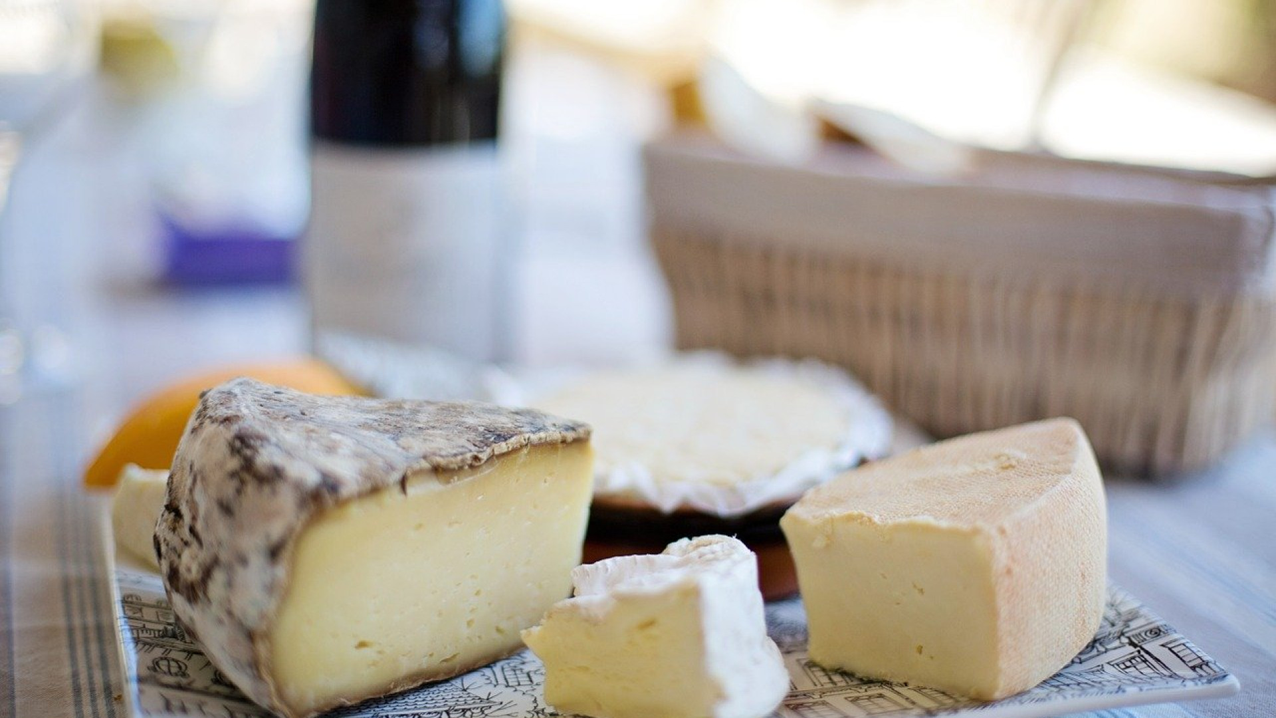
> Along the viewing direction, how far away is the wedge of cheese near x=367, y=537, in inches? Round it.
Maybe 16 inches.
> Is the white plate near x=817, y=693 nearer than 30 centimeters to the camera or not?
no
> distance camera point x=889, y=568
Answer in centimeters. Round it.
That's 41 centimeters.
